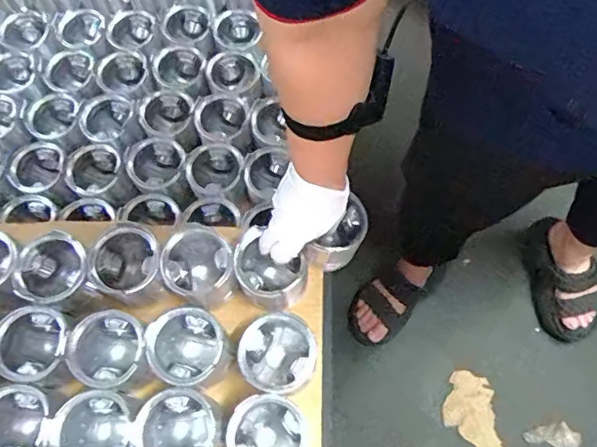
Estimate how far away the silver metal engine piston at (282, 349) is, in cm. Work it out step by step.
Edges: (278, 312), (278, 394)
True size ~ 9.4 cm
Size in pixels = 394 - 312 = 82 px
Focal length ~ 520 px
Distance from the camera = focal length * true size / size in pixels = 520 * 9.4 / 82 = 59.6 cm
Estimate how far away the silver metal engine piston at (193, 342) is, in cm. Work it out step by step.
Edges: (144, 347), (230, 347)
True size ~ 9.8 cm
Size in pixels = 230 - 144 = 86 px
Distance from the camera = focal length * true size / size in pixels = 520 * 9.8 / 86 = 59.3 cm
